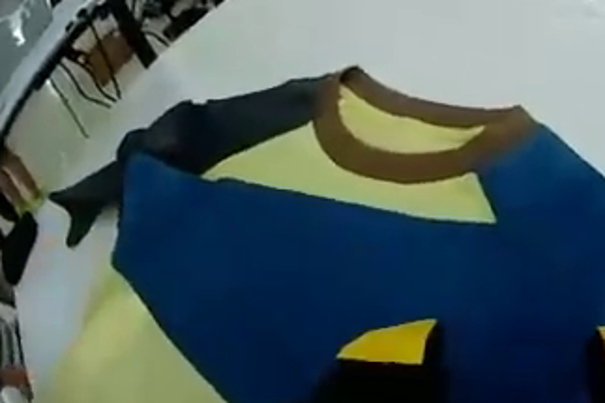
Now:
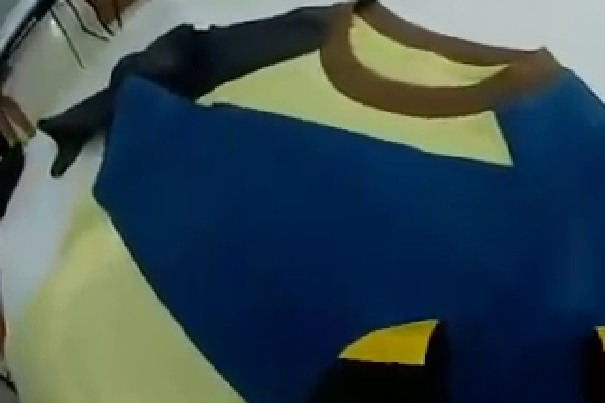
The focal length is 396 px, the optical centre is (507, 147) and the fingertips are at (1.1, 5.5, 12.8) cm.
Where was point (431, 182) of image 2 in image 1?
[421, 243]
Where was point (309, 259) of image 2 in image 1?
[322, 319]
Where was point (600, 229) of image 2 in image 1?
[578, 272]
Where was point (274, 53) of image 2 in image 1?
[270, 127]
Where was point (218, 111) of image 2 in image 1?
[223, 186]
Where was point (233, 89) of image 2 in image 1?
[234, 163]
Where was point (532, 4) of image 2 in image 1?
[506, 61]
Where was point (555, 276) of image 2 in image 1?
[539, 318]
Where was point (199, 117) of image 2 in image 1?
[205, 192]
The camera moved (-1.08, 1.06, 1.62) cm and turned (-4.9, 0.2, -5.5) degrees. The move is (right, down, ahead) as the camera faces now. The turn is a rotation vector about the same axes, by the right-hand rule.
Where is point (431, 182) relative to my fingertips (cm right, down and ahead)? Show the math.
Match in image 1: (421, 243)
Lens distortion: too large to triangulate
Depth by eye ≈ 15.6 cm
Right of the camera = (x - centre x) × depth / focal length = (431 - 507) × 15.6 / 396 = -3.0 cm
Down from the camera = (y - centre y) × depth / focal length = (182 - 147) × 15.6 / 396 = 1.4 cm
From the fingertips = (right, down, depth) - fingertips = (-3.0, 1.4, 15.6) - (1.1, 5.5, 12.8) = (-4.1, -4.1, 2.8) cm
Between the fingers? no
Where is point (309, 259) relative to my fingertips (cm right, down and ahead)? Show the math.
Match in image 1: (322, 319)
Lens distortion: too large to triangulate
Depth by eye ≈ 13.5 cm
Right of the camera ≈ -7.6 cm
Down from the camera ≈ 4.3 cm
From the fingertips = (right, down, depth) - fingertips = (-7.6, 4.3, 13.5) - (1.1, 5.5, 12.8) = (-8.7, -1.2, 0.7) cm
Between the fingers? no
